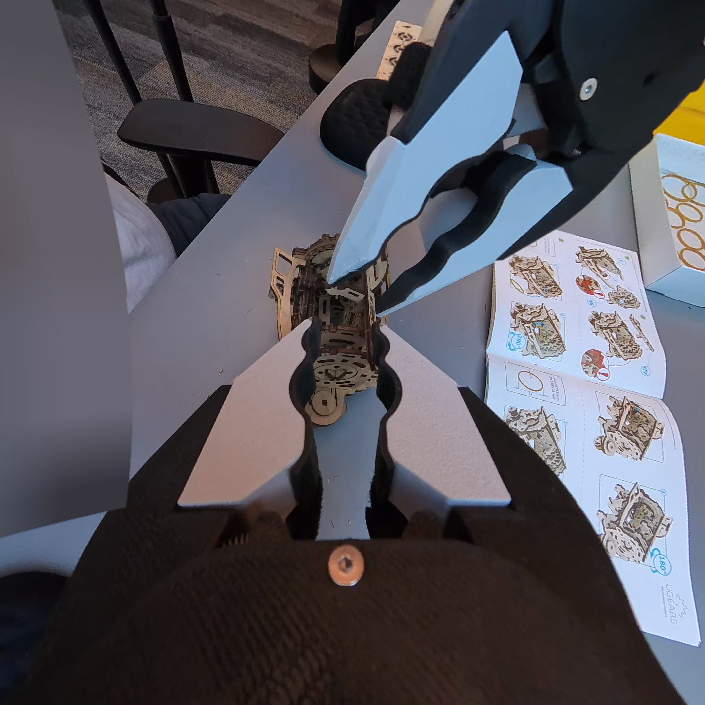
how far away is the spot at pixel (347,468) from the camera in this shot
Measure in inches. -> 7.8 in
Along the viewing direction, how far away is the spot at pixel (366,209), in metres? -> 0.124 m
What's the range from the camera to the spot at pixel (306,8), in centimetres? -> 178.5 cm
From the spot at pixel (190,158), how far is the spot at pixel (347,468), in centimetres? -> 49.3 cm
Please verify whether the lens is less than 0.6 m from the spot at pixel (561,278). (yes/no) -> Yes
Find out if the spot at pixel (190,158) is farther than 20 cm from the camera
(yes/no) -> Yes
